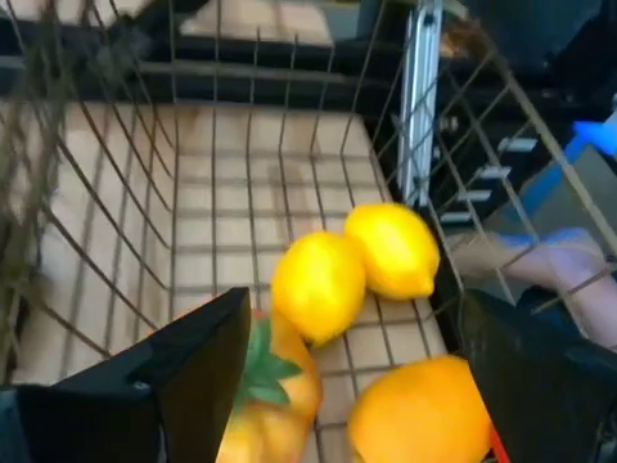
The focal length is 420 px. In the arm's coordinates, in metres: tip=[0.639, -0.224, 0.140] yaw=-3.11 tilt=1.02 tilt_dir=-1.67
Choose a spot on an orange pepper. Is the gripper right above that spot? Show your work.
Orange pepper: at (271, 386)
Spot straight below the gripper: (305, 397)
Error right in the picture ≈ -0.015 m
Error up in the picture ≈ 0.002 m
Picture right, in the arm's axes = (cos(yaw), sin(yaw)) = (cos(-3.11), sin(-3.11)) = (-1.000, -0.032)
Picture up, in the arm's axes = (-sin(yaw), cos(yaw)) = (0.032, -1.000)
Move = error right × picture right + error up × picture up = -0.015 × (-1.000, -0.032) + 0.002 × (0.032, -1.000) = (0.015, -0.002) m
Target = tip + move = (0.639, -0.224) + (0.015, -0.002) = (0.654, -0.226) m
Distance to move = √(0.015² + (-0.002)²) = 0.015 m
Lined up (within 0.02 m)? 0.015 < 0.02, so yes
